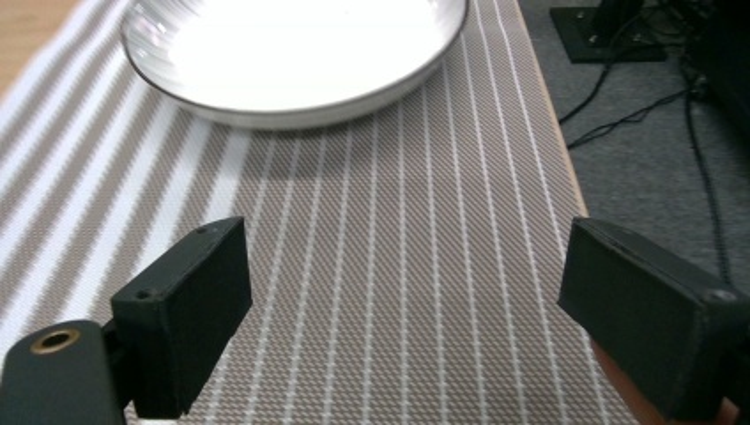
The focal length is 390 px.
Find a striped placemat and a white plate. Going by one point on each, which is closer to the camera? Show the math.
Striped placemat: pixel (398, 266), depth ≈ 15.4 cm
White plate: pixel (292, 54), depth ≈ 22.4 cm
Depths: 15.4 < 22.4
Closer to the camera: striped placemat
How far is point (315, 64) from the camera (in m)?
0.218
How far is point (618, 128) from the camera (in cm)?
107.6
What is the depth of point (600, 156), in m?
1.025
